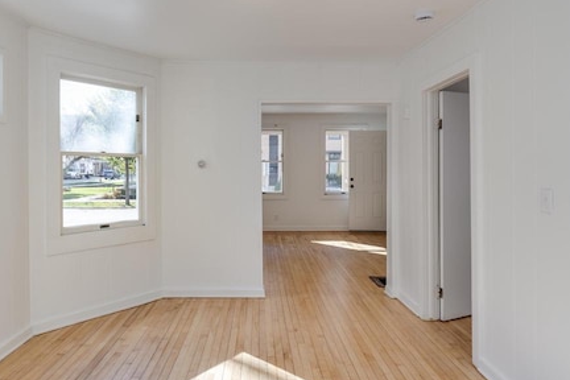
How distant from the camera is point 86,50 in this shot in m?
3.08

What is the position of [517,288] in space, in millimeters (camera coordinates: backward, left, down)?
(-2292, -1273, 536)

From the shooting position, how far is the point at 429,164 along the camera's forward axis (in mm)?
3402

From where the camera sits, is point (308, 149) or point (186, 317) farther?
point (308, 149)

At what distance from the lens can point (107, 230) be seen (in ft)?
10.9

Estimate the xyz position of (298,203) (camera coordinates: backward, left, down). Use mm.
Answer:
(-7948, -252, 269)

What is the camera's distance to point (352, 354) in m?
2.83

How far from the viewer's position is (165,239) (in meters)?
3.86

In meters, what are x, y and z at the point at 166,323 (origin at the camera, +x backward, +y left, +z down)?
(-3.24, 1.00, 1.12)

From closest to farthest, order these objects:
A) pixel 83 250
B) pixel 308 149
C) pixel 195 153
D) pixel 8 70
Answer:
pixel 8 70 → pixel 83 250 → pixel 195 153 → pixel 308 149

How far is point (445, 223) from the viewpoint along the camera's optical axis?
343 cm

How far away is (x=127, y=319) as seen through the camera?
329 centimetres

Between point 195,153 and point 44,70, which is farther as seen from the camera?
point 195,153

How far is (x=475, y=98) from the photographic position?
2585 millimetres

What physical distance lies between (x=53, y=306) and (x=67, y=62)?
199 centimetres

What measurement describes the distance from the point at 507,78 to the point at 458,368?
1.84 metres

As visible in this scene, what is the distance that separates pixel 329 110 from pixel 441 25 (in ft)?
14.2

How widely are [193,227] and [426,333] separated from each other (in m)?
2.28

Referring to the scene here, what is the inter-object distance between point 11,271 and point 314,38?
2912mm

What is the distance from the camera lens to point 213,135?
3.84 metres

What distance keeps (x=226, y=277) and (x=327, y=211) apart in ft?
14.2

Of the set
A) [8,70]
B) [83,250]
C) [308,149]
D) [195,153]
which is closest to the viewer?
[8,70]

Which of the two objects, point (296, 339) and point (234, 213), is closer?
point (296, 339)
